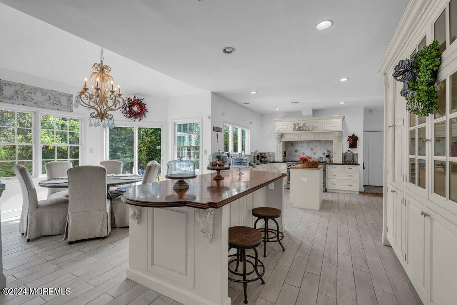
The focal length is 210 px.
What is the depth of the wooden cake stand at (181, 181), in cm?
185.6
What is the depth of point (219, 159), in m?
2.465
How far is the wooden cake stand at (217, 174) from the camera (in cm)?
237.9
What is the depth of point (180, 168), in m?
1.909
